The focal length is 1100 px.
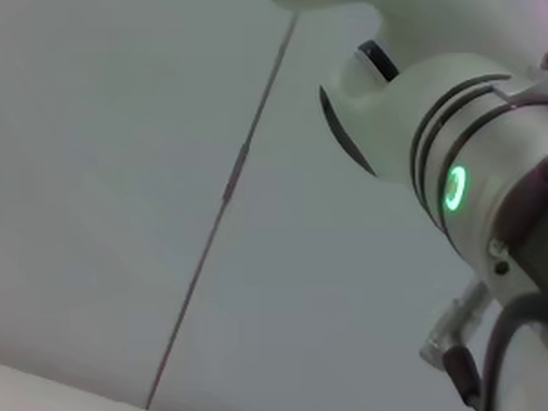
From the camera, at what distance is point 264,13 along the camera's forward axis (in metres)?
0.715

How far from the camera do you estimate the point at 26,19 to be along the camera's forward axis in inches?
27.67

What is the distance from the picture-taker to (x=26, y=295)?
29.10 inches

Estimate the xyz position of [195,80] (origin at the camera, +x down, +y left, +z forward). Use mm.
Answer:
(-82, 51, 720)

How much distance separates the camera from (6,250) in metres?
0.732

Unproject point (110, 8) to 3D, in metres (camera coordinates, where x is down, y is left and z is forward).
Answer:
(-0.127, 0.105, 0.705)

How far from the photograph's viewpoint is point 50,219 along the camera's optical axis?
73.1cm

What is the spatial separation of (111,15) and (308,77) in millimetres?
134

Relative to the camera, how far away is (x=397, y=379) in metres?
0.780

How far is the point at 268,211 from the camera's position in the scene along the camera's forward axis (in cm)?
74.4

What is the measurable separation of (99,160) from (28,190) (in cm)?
4.9

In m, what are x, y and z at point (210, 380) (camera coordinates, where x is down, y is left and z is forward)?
(0.119, 0.043, 0.762)

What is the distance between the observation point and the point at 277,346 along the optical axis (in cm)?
76.4

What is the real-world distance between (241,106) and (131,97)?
71mm

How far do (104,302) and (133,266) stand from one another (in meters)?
0.031

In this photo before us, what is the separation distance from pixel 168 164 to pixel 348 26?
0.494 feet

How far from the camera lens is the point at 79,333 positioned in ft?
2.449

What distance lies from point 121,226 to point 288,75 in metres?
0.149
